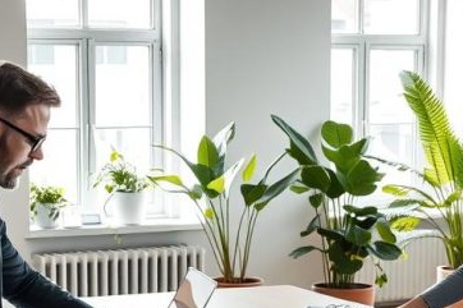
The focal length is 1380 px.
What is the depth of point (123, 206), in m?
7.445
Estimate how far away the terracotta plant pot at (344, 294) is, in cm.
732.0
